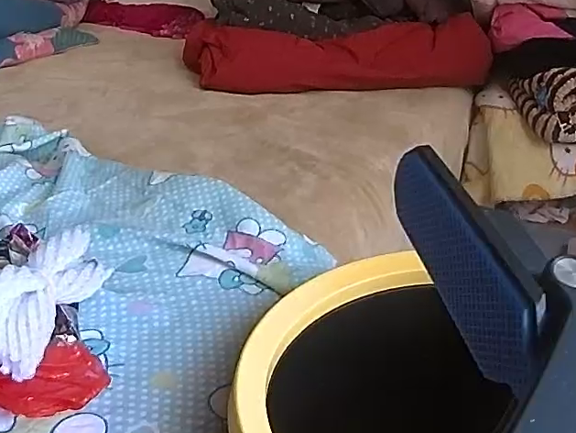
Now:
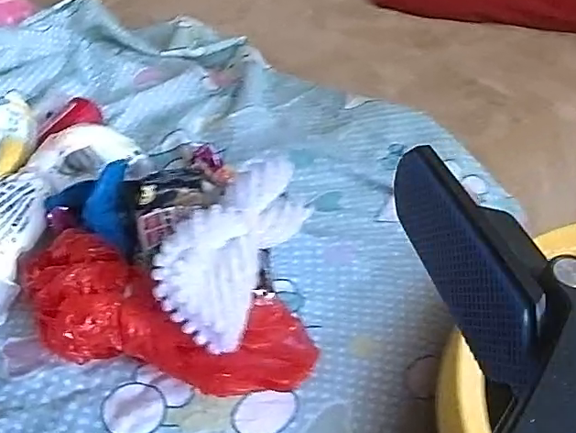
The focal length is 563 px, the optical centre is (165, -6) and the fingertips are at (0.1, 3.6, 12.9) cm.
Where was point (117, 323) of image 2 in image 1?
out of view
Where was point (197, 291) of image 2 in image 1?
out of view
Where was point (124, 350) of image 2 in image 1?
out of view
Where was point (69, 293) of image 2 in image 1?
out of view
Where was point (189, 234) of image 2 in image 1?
out of view
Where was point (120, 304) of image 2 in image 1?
out of view
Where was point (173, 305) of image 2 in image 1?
out of view
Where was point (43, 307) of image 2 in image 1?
out of view
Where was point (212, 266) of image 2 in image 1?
[10, 313]
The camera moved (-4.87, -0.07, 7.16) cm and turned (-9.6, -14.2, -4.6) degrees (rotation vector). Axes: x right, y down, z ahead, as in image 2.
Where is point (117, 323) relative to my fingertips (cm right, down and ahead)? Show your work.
In image 1: out of view, so can't triangulate
Depth ~ 22.8 cm
Right of the camera ~ -2.2 cm
Down from the camera ~ 15.2 cm
Offset = (right, down, depth) - fingertips = (-2.2, 15.2, 22.8) - (0.1, 3.6, 12.9) = (-2.3, 11.6, 9.9) cm
Between the fingers? no
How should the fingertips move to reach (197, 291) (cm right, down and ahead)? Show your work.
In image 1: out of view, so can't triangulate
Depth ~ 21.5 cm
Right of the camera ~ 1.4 cm
Down from the camera ~ 12.6 cm
Offset = (right, down, depth) - fingertips = (1.4, 12.6, 21.5) - (0.1, 3.6, 12.9) = (1.3, 9.0, 8.6) cm
Between the fingers? no
